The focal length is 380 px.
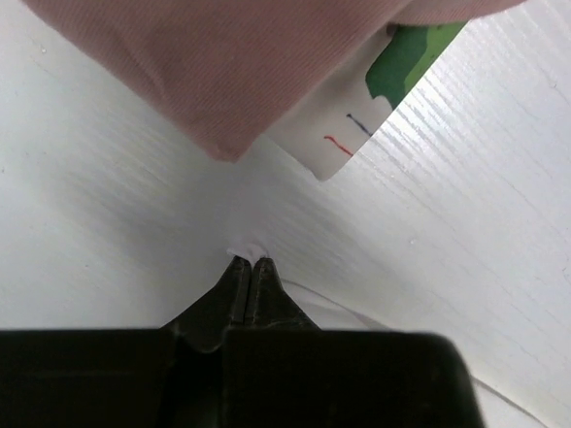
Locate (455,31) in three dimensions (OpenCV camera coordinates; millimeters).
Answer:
(39, -42, 90)

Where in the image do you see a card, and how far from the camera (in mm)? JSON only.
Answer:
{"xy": [353, 122], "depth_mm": 102}

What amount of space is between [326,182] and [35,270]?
0.120 meters

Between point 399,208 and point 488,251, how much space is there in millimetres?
42

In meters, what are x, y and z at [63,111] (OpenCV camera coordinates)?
(-0.074, -0.034, 0.124)

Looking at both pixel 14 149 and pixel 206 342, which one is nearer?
pixel 206 342

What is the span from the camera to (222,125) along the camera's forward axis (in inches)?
3.08

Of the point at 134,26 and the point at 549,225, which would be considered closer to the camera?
the point at 134,26

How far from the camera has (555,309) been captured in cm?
16.2

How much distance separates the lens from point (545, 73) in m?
0.126

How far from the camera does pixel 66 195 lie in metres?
0.135

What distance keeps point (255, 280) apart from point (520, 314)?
0.395 feet

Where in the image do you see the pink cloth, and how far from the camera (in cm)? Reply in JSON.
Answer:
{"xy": [237, 55], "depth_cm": 6.9}

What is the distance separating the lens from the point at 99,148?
129 mm

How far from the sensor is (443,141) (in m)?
0.133

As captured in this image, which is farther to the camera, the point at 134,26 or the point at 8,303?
the point at 8,303

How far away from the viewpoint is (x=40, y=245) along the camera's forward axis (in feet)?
0.466

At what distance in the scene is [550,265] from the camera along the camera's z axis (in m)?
0.154

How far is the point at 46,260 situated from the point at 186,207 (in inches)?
2.45
